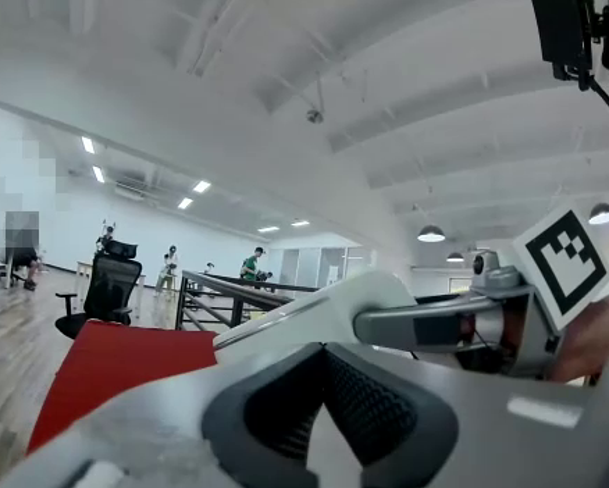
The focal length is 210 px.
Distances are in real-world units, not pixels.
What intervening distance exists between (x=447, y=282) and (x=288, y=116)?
578.0 centimetres

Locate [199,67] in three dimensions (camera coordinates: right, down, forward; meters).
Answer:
(-1.270, -2.064, 1.890)

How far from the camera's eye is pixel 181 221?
5.346 m

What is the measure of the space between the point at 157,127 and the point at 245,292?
2097 mm

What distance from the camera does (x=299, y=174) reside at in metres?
3.166

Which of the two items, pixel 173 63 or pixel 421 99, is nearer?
pixel 173 63

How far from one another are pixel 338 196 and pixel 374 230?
1346mm

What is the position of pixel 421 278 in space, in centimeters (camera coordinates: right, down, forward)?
(334.9, 102.2, 548.2)

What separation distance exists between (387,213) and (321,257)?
1982mm

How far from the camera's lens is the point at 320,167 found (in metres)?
3.464

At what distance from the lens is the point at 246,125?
8.291ft

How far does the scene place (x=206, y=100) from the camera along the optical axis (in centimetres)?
212.4

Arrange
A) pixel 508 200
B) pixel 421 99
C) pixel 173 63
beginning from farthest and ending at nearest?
pixel 508 200
pixel 421 99
pixel 173 63

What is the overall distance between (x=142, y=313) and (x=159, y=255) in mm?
2421

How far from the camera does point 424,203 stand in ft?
15.084

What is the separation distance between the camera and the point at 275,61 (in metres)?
1.936

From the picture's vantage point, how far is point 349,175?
3.973m

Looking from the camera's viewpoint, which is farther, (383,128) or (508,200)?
(508,200)

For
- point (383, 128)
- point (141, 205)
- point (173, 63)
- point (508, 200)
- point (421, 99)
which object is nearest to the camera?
point (173, 63)

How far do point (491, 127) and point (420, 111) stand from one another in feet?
3.946

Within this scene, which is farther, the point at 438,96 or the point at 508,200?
the point at 508,200

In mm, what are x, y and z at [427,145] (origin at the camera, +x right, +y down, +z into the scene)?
(2070, -1668, 3006)

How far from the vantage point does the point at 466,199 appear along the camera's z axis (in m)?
3.901
